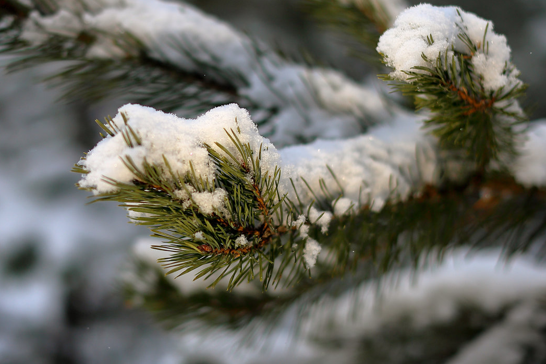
1. The snow cap on branch end located at (x=170, y=145) and the pine branch located at (x=458, y=80): which is further from the camera?
The pine branch.
2. Is distance camera to the spot at pixel (x=541, y=173) smaller than 20 in? Return a boolean.
True
3. Which is farther out, the spot at pixel (x=407, y=169) or the spot at pixel (x=176, y=194)?
The spot at pixel (x=407, y=169).
4. From this vantage point, how far off is the spot at pixel (x=201, y=241)? A rough figure will do.
8 in.
5. Give me the direct distance from the pine branch located at (x=458, y=80) to the snow cap on branch end located at (x=170, y=145). A rough figure will do.
6 in.
